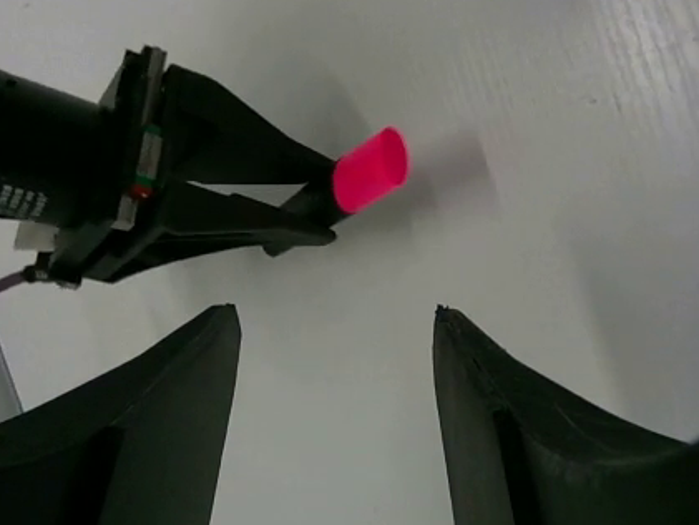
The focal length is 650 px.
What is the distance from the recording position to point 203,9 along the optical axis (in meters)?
0.38

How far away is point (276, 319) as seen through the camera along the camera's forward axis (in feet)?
1.33

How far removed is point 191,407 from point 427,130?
23.3cm

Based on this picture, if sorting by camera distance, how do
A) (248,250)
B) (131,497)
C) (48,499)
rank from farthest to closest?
(248,250) > (131,497) > (48,499)

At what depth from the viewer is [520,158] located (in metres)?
0.30

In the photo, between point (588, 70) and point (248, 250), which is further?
point (248, 250)

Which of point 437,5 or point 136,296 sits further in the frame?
point 136,296

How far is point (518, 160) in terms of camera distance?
296 mm

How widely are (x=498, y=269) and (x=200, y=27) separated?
9.00 inches

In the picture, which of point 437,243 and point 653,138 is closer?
point 653,138

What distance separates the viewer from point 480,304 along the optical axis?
1.064 feet

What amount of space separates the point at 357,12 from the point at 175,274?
0.22 metres

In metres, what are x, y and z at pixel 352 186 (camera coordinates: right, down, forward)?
(0.001, -0.031, 0.269)

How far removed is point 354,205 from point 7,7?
380 millimetres

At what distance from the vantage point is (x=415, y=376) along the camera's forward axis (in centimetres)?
35.6

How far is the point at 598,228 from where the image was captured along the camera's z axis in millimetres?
284

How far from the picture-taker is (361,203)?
0.28 meters

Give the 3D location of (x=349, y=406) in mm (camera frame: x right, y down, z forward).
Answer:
(0, 85, 388)

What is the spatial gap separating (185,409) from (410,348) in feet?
0.83

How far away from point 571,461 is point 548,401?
0.03 meters

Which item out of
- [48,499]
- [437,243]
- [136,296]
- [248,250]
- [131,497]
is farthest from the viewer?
[136,296]

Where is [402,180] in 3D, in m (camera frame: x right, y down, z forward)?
(0.022, -0.033, 0.262)

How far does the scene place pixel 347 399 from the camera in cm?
38.7
